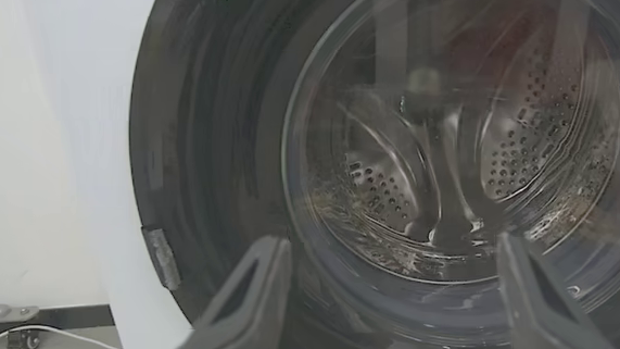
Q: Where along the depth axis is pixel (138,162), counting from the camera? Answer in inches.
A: It's roughly 14.9 inches from the lens.
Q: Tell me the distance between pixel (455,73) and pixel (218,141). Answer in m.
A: I get 0.181 metres.
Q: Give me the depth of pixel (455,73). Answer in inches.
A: About 15.9 inches.
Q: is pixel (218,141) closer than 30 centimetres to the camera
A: nope
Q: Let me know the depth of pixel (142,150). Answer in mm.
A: The depth is 375 millimetres.
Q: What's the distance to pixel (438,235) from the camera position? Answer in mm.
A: Pixel (438,235) sits about 465 millimetres away.
